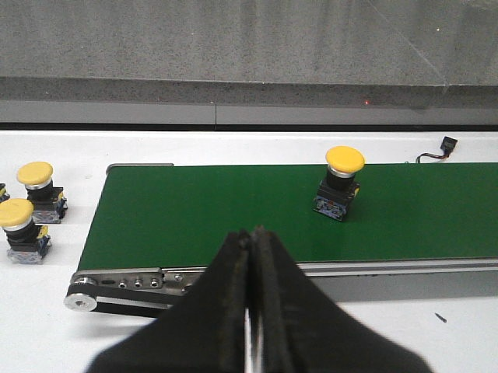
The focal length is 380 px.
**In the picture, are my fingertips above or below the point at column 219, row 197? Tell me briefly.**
In the picture, the fingertips are below the point at column 219, row 197.

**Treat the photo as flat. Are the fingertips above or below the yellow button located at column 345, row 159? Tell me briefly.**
In the photo, the fingertips are below the yellow button located at column 345, row 159.

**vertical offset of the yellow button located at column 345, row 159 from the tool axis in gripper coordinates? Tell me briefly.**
It's 5.4 cm down in the gripper's frame.

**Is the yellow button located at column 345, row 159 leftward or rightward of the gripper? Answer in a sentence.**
Compared with the jaws, the yellow button located at column 345, row 159 is off to the right.

